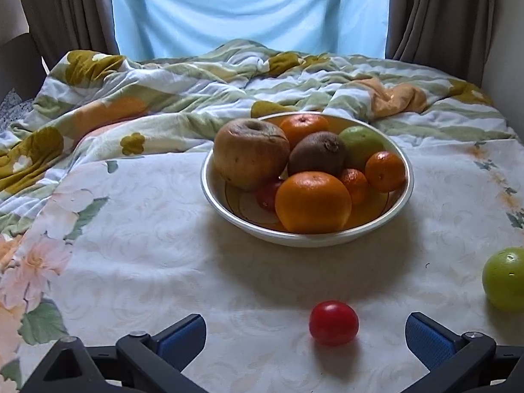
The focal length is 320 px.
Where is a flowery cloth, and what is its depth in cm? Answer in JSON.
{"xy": [126, 247], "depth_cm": 25.9}
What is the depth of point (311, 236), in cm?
22.7
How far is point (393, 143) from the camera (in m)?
0.306
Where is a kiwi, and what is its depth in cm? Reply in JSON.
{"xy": [321, 150], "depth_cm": 25.5}
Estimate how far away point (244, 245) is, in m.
0.263
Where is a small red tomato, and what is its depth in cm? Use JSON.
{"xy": [332, 324], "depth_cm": 19.5}
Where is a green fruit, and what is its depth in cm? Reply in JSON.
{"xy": [513, 276], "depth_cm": 19.7}
